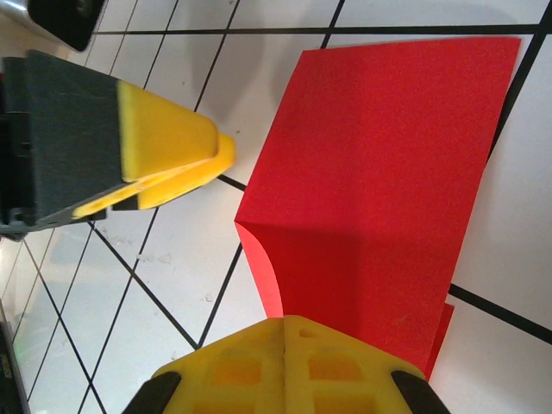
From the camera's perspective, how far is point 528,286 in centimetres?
11.1

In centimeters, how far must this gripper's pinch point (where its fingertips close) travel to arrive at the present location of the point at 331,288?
5.8

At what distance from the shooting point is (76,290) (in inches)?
13.06

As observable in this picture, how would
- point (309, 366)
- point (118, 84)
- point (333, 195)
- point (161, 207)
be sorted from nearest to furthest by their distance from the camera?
point (309, 366), point (118, 84), point (333, 195), point (161, 207)

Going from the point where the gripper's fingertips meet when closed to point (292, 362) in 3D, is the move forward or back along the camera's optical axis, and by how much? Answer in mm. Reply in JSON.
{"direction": "back", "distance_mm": 26}

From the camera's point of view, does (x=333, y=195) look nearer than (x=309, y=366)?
No

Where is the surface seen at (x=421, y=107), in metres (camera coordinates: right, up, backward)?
(0.062, 0.044, -0.145)

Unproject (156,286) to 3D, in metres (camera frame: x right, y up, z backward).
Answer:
(-0.086, -0.055, -0.246)

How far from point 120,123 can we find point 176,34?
0.231 meters

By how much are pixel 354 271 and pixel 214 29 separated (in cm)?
22.2

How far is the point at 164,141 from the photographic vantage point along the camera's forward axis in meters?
0.122

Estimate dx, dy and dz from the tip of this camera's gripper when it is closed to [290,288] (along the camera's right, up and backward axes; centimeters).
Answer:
(0.5, -0.1, -6.2)

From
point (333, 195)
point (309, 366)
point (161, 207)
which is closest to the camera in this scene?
point (309, 366)

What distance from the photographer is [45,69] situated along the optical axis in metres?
0.112

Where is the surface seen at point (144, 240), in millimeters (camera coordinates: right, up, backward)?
(-104, -23, -269)

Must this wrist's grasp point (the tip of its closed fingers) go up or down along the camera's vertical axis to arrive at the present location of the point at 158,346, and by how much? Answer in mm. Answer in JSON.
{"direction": "down", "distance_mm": 58}

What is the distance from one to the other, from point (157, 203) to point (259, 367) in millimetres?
143

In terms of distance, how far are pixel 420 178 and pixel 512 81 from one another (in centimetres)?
4.8

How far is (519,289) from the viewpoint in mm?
112

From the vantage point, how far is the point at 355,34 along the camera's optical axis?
0.577 ft

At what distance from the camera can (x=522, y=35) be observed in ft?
0.416

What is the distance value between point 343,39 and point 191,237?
0.153 m

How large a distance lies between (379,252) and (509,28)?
0.100 m

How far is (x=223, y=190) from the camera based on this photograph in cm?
21.9

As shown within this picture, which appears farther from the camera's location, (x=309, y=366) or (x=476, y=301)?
(x=476, y=301)

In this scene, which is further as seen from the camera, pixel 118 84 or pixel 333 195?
pixel 333 195

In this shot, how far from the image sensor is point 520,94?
0.404ft
